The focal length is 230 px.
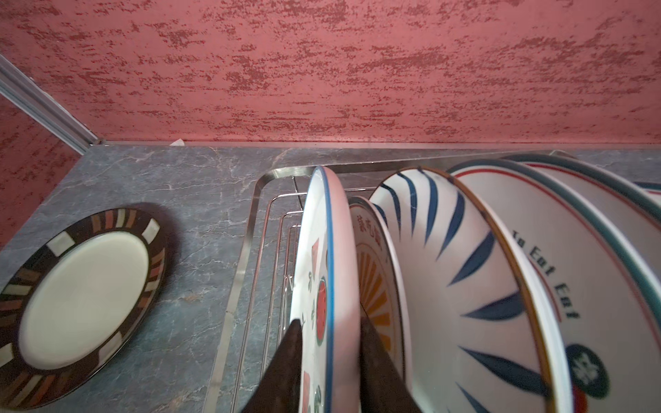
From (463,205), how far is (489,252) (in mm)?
26

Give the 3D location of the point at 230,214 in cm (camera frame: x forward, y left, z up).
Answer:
(36.2, 15.0, -2.0)

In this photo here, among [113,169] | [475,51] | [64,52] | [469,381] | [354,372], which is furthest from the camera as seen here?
[113,169]

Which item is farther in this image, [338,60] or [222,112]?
[222,112]

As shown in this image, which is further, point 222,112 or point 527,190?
point 222,112

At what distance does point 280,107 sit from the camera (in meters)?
0.393

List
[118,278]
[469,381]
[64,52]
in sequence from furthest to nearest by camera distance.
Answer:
[64,52] > [118,278] > [469,381]

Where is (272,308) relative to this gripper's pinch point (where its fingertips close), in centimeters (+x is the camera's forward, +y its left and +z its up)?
(18.8, 6.5, -7.3)

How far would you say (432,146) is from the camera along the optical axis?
39.0 cm

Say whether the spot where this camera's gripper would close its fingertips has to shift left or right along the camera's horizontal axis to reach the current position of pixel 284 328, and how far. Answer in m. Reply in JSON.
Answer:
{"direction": "left", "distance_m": 0.048}

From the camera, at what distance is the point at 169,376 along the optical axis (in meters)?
0.258

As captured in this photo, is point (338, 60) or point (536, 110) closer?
point (338, 60)

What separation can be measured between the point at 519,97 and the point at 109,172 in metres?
0.698

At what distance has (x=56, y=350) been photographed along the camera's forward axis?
0.271 metres

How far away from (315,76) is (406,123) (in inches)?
6.42

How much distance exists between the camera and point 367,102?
1.188 ft

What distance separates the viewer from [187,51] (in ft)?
1.094

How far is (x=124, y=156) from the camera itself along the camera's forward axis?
0.464 meters

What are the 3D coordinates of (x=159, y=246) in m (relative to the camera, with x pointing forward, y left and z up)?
(0.317, 0.228, -0.059)

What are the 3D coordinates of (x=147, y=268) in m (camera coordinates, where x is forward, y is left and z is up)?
(0.311, 0.240, -0.086)

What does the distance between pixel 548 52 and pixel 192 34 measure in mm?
449

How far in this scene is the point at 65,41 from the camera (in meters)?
0.349

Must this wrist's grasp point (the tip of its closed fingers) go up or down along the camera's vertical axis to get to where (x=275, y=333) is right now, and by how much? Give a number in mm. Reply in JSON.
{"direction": "down", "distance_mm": 93}

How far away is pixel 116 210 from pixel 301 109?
322mm

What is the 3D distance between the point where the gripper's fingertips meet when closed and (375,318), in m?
0.068

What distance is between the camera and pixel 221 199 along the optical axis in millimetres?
379

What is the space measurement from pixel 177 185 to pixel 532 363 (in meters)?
0.472
